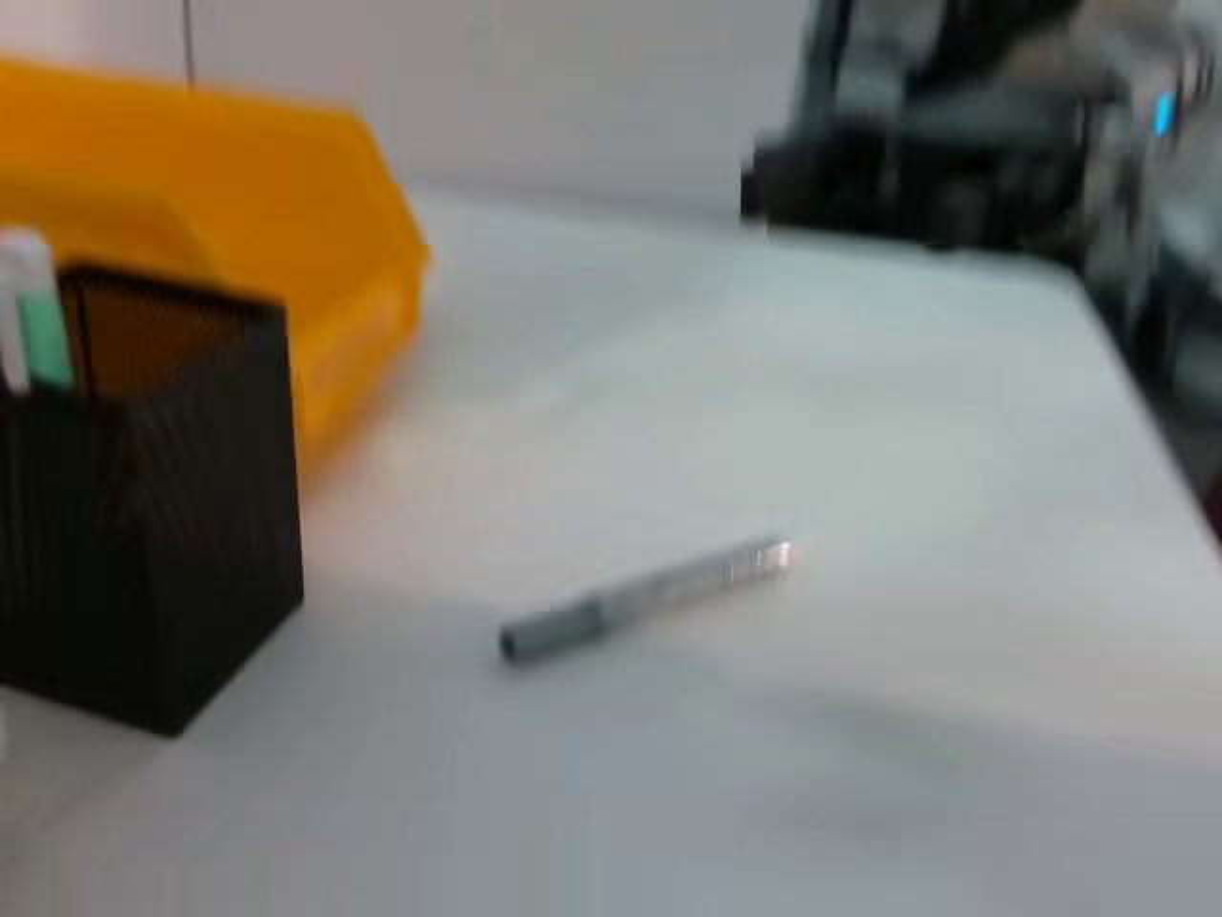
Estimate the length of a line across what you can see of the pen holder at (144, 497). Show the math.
True size ≈ 13.1 cm
Edge pixels: (151, 279), (151, 732)
Size in the image = 732 - 279 = 453 px
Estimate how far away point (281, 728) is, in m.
0.341
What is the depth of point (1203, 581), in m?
0.462
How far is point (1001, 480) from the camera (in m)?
0.525
